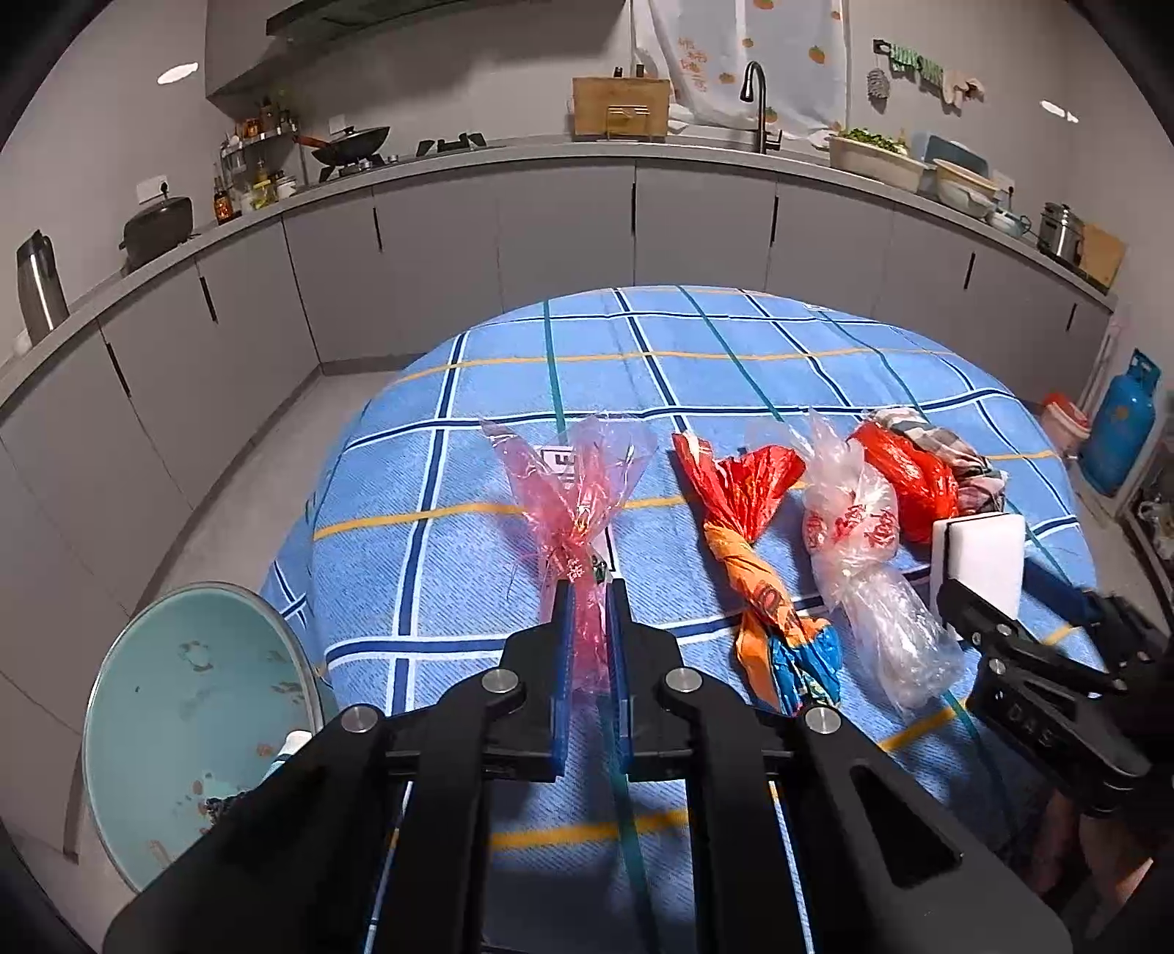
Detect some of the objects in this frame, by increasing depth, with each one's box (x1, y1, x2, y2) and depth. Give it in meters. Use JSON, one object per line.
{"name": "clear plastic bag", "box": [790, 412, 963, 710], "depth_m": 0.177}
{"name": "red plastic bag", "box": [851, 420, 958, 544], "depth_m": 0.192}
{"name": "plaid cloth", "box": [263, 287, 1095, 954], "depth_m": 0.197}
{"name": "plaid cloth", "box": [872, 407, 1007, 515], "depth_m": 0.213}
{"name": "black wok", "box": [311, 126, 390, 175], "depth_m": 1.133}

